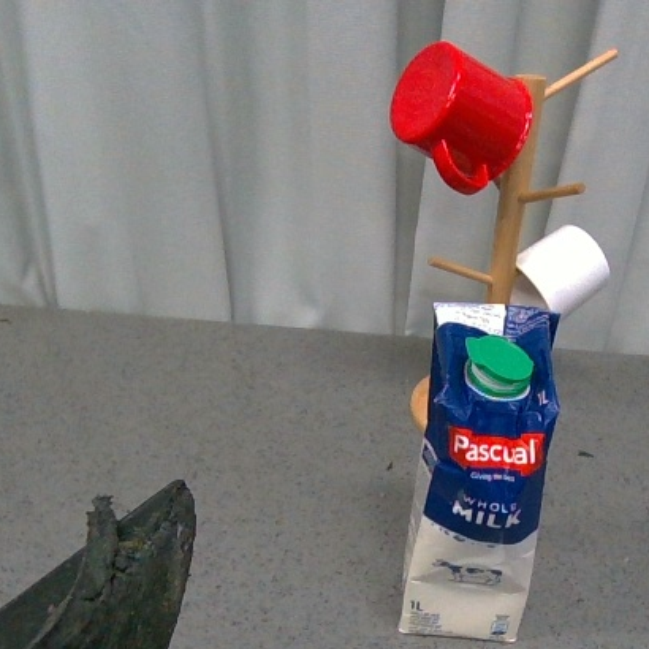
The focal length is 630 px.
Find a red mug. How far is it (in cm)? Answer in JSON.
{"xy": [461, 111], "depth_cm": 39.6}
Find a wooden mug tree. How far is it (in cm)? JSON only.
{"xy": [516, 197], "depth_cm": 47.2}
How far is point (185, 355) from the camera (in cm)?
65.5
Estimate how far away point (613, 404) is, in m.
0.627
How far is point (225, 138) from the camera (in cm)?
61.9
